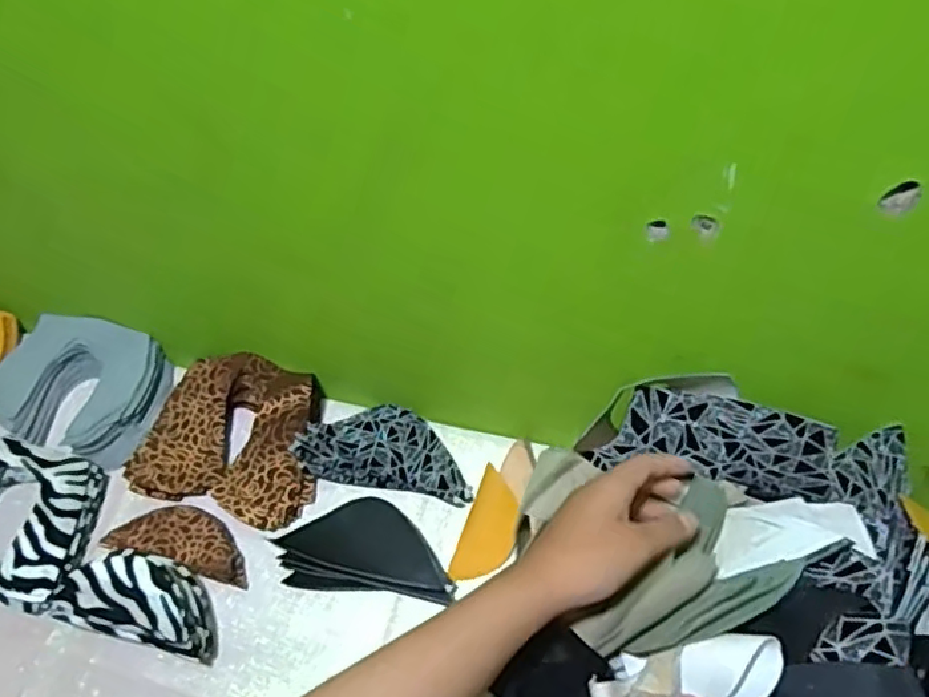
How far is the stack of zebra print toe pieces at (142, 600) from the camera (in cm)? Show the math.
Endpoints: (52, 598), (217, 645)
Real size ≈ 13.1 cm
Size in the image = √((217 - 52)² + (645 - 598)²) = 172 px
Focal length ≈ 760 px
Distance from the camera = focal length · real size / size in the image = 760 · 13.1 / 172 = 57.9 cm
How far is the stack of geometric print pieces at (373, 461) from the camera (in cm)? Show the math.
Endpoints: (293, 449), (467, 482)
Real size ≈ 15.1 cm
Size in the image = √((467 - 293)² + (482 - 449)²) = 177 px
Distance from the camera = focal length · real size / size in the image = 760 · 15.1 / 177 = 64.8 cm
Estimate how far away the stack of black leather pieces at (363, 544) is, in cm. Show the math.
Endpoints: (272, 544), (440, 562)
Real size ≈ 13.7 cm
Size in the image = √((440 - 272)² + (562 - 544)²) = 169 px
Distance from the camera = focal length · real size / size in the image = 760 · 13.7 / 169 = 61.6 cm
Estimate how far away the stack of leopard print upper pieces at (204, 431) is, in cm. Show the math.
Endpoints: (135, 450), (312, 502)
Real size ≈ 16.0 cm
Size in the image = √((312 - 135)² + (502 - 450)²) = 184 px
Distance from the camera = focal length · real size / size in the image = 760 · 16.0 / 184 = 66.1 cm
